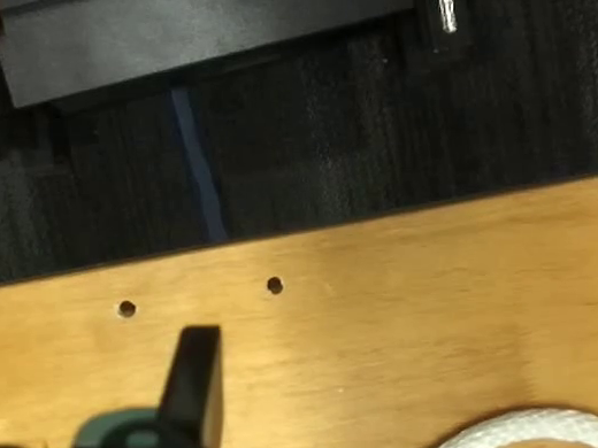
(1) does the point at 5,56 exceed 30 centimetres in distance from the camera
(Y/N)
Solution: Y
(2) camera to the point at 175,194 longer than camera to the point at 446,424? (Y/N)
Solution: Y
(3) Quick one: depth of the point at 77,385 (cm)? Reply in plain English.
Solution: Approximately 45.5 centimetres.
(4) At what distance from the camera does the point at 53,225 appear (cm)? Reply in plain English.
Solution: Maybe 129.2 centimetres.
